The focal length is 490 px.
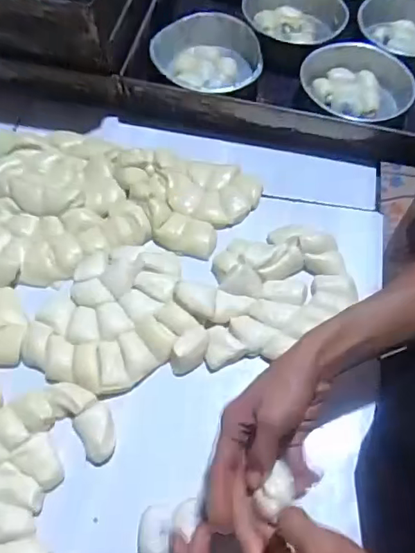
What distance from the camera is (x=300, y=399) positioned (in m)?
0.380

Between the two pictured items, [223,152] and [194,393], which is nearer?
[194,393]

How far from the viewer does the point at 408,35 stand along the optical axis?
73.8 cm

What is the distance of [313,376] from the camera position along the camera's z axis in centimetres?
38.6

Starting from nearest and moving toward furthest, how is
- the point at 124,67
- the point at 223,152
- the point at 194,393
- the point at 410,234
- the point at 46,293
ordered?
the point at 194,393 → the point at 46,293 → the point at 124,67 → the point at 223,152 → the point at 410,234

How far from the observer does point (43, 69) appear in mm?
688

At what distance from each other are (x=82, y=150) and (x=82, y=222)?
0.116 m

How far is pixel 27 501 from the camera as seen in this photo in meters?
0.477

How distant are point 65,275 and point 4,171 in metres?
0.156

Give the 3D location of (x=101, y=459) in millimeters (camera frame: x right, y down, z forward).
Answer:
(-102, 180, 497)

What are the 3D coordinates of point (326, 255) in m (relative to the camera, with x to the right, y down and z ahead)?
(0.143, -0.026, 0.574)

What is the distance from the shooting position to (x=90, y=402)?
0.518 metres

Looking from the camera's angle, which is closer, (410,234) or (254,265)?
(254,265)

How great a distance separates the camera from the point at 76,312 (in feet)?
1.845

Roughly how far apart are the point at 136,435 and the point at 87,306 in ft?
0.499

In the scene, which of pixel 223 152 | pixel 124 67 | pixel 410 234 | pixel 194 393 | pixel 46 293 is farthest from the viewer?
pixel 410 234

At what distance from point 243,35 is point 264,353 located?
0.482m

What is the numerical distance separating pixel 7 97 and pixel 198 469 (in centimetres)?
59.0

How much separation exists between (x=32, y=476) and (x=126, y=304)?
0.190 metres

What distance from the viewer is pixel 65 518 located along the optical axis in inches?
18.65

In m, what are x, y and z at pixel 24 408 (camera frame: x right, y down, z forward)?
(-0.180, 0.132, 0.518)

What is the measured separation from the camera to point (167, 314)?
0.551 meters

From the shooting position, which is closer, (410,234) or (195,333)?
(195,333)
